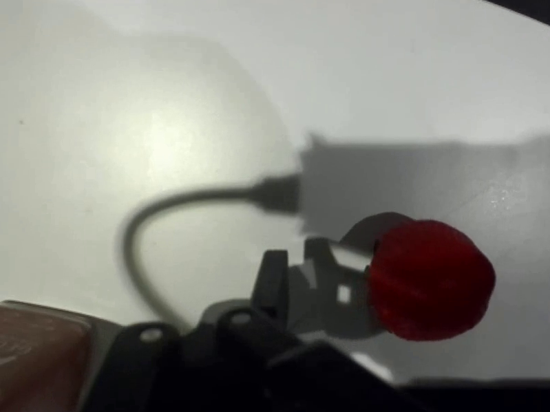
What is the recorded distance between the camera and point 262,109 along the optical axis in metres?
0.206

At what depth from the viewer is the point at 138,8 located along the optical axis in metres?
0.205

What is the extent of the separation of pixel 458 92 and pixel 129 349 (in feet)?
0.531

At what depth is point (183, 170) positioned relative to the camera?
0.209 meters

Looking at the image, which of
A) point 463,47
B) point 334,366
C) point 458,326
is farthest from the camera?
point 463,47

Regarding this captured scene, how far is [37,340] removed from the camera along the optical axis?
184 millimetres

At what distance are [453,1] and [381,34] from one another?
0.033 m

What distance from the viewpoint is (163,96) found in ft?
0.679

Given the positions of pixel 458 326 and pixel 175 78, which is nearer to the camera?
pixel 458 326

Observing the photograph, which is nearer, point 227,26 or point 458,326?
point 458,326

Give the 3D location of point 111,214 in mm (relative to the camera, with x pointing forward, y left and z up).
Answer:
(211, 65, -4)

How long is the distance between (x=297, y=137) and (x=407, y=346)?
0.328ft

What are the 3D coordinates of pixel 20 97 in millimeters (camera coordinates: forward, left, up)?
(209, 99, 43)

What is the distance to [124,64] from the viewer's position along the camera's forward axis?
20.7 centimetres

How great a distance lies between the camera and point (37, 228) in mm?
212

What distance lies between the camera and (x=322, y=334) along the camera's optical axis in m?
0.213

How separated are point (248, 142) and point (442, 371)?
128 millimetres

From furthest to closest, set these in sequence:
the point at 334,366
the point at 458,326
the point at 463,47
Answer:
the point at 463,47 → the point at 458,326 → the point at 334,366

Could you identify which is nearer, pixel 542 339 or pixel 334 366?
pixel 334 366

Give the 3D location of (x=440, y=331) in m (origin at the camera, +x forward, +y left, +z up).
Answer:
(0.173, -0.058, -0.044)

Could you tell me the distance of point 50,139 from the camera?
21.0cm

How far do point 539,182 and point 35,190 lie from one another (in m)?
0.206

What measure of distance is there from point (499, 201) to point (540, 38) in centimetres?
7.0
